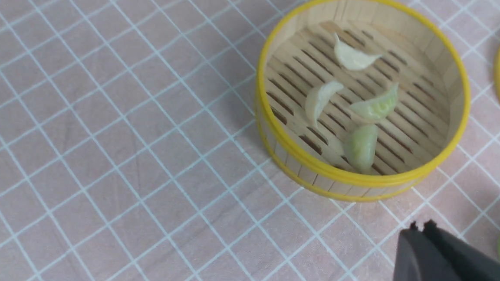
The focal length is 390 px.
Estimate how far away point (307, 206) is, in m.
0.43
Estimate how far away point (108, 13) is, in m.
0.51
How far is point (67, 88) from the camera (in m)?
0.47
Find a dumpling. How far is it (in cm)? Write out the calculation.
Position in the image: (320, 93)
Edges: (308, 92), (326, 104)
Apparent size = sqrt((326 - 308)^2 + (104 - 92)^2) = 22 px
True size ≈ 2.4 cm
Distance = focal length * true size / apparent size = 390 * 2.4 / 22 = 42.5 cm
